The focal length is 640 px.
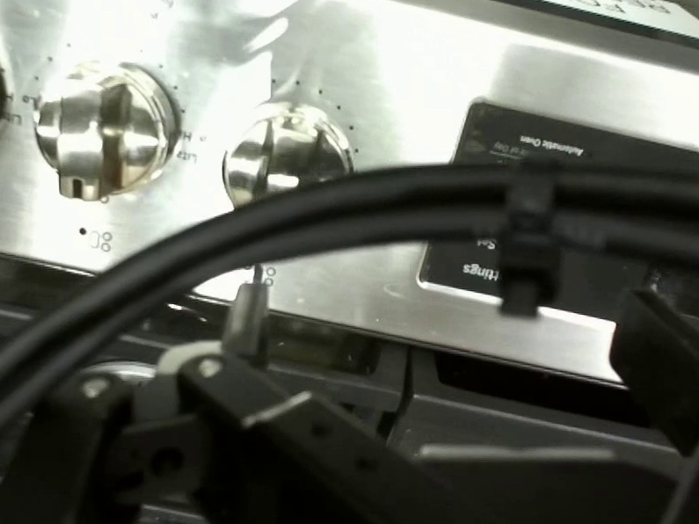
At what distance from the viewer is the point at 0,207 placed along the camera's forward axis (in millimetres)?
263

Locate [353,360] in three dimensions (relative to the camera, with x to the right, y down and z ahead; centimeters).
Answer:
(0.1, 4.4, 28.9)

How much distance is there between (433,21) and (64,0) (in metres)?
0.136

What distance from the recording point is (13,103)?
0.248 m

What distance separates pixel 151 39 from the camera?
238 millimetres

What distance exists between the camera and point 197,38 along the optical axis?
23.8cm

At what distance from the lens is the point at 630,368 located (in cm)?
15.7

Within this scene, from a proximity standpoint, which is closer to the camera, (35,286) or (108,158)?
(108,158)

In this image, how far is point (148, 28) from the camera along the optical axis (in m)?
0.237

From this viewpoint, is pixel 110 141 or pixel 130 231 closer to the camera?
pixel 110 141

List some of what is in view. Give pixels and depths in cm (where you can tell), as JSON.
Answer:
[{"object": "looping cable", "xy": [449, 182]}, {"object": "steel panel", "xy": [379, 58], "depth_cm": 24.1}]

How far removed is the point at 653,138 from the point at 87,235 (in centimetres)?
23.2

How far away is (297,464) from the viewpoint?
3.45 inches

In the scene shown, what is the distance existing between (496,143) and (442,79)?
0.033 metres

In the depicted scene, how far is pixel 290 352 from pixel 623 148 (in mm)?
161

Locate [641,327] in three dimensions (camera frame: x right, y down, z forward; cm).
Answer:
(6.8, 1.5, 15.2)

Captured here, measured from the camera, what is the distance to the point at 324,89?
0.807ft
